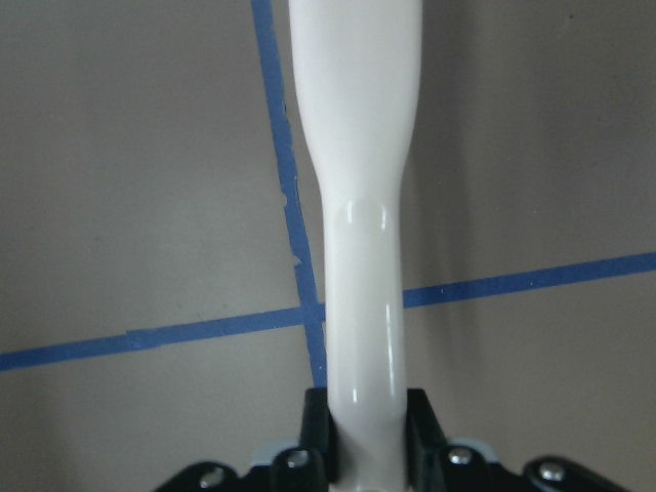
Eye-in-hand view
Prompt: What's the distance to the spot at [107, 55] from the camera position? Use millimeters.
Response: 243 mm

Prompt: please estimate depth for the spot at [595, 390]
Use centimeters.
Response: 26.1 cm

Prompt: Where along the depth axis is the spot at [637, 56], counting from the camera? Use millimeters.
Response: 239 mm

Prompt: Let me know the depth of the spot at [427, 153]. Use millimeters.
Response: 247 mm

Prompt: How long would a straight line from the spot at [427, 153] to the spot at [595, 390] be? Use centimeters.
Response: 16.0 cm

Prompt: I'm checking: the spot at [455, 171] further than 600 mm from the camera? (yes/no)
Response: no

